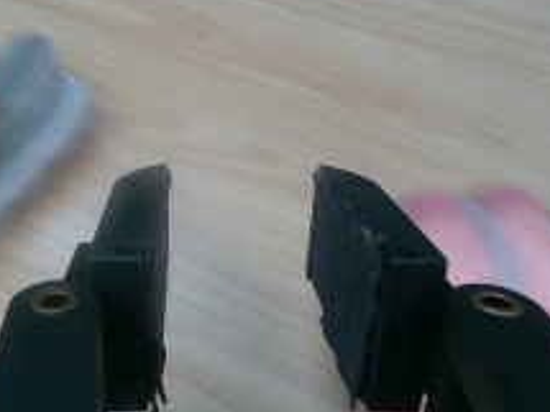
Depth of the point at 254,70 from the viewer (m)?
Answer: Estimated at 0.295 metres.
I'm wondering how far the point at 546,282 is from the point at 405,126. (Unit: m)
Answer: approx 0.113 metres
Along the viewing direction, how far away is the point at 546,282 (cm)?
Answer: The camera is 19.3 centimetres from the point at 546,282.
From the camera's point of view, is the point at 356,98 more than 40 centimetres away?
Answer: No.
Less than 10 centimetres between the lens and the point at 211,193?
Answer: No.
